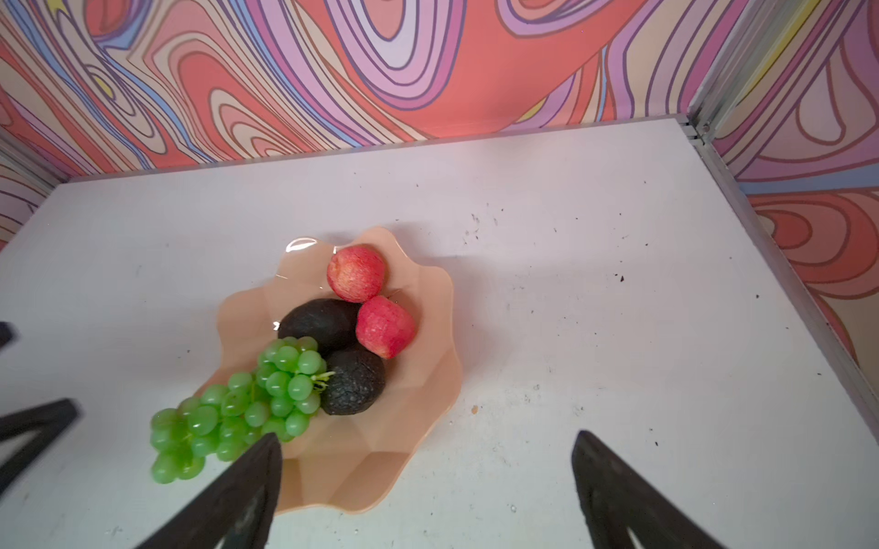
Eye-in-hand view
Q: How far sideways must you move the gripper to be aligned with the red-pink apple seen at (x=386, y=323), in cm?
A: Probably 3.3 centimeters to the left.
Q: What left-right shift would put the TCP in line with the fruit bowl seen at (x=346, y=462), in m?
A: 0.064 meters to the left or so.
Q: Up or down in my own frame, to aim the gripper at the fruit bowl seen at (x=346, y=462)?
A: The gripper should go down.
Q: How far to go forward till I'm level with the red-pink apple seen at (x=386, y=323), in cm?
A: It's 17.4 centimeters.
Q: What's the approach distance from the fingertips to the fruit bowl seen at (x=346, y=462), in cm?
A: That'd be 10.5 centimeters.
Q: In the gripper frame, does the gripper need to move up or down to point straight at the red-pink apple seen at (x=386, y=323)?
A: Shift down.
